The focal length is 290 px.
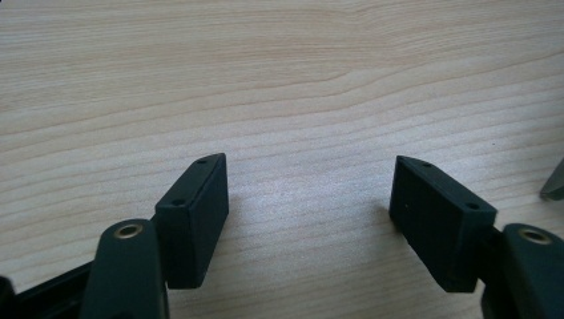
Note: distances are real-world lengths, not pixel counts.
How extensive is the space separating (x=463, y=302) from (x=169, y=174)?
0.114 m

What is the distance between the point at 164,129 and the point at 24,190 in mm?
58

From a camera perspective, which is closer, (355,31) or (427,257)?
(427,257)

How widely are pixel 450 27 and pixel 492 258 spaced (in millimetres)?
152

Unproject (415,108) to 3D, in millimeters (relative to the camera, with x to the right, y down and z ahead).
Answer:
(63, -24, 136)

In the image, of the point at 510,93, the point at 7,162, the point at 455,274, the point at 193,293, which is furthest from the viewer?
the point at 510,93

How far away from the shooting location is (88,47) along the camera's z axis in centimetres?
15.3

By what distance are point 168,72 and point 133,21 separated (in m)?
0.048

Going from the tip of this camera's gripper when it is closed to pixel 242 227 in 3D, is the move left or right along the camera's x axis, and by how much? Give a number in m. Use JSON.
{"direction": "left", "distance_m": 0.024}

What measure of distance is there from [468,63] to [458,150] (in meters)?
0.058

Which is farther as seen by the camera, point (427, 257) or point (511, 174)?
point (511, 174)

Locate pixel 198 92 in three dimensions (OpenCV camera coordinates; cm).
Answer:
(-4.0, -3.2, 13.9)

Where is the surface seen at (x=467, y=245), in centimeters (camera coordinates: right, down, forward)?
(4.2, 1.9, 6.4)

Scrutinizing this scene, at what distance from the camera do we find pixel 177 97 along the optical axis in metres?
0.137

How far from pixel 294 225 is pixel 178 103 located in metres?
0.079

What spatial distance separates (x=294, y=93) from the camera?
139mm

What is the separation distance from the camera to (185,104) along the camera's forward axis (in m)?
0.135

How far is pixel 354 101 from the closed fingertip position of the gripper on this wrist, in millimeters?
49

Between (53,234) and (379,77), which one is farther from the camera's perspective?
(379,77)

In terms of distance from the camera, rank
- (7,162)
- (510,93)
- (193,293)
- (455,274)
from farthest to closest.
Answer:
1. (510,93)
2. (7,162)
3. (193,293)
4. (455,274)

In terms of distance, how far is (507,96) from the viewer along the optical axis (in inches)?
5.53

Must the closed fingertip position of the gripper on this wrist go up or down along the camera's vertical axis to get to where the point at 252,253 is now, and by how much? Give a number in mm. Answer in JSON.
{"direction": "down", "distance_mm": 26}

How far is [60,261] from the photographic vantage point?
10.1cm

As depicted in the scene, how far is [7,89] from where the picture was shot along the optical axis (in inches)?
5.43

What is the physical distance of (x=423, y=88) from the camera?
0.142 m

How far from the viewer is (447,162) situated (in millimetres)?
122

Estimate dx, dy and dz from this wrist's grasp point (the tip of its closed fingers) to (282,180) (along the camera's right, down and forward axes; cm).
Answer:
(-0.9, 0.1, 0.4)
